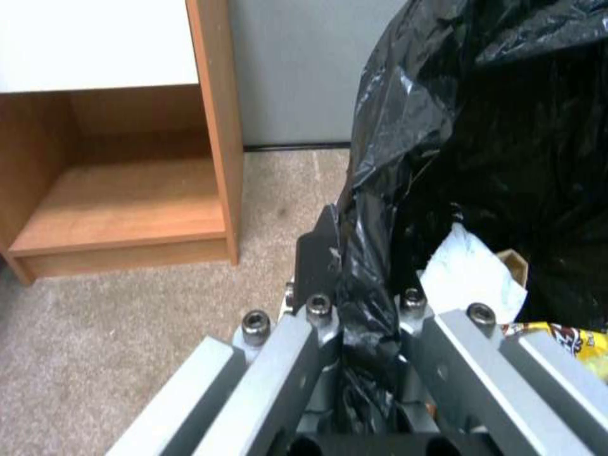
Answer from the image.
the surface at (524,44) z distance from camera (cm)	12.9
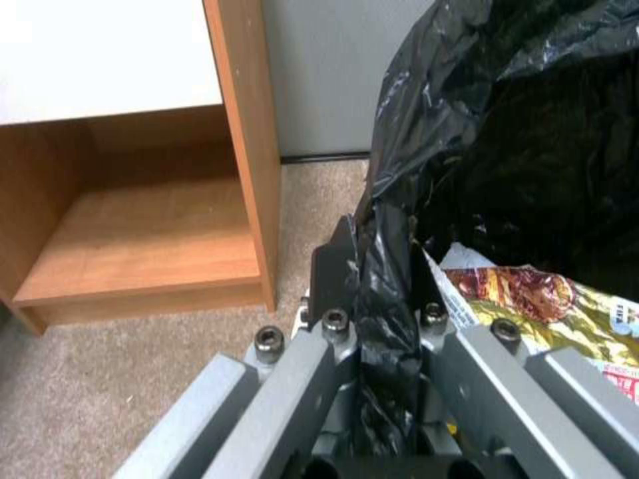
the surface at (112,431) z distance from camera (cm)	42.4
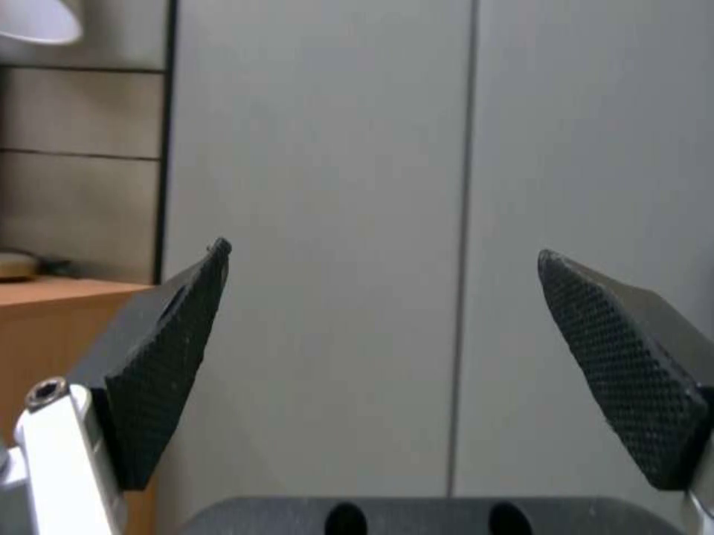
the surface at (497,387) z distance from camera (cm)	62.3
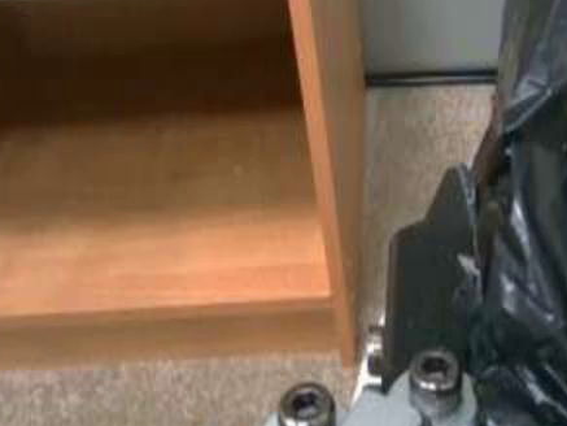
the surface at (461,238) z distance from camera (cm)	12.0
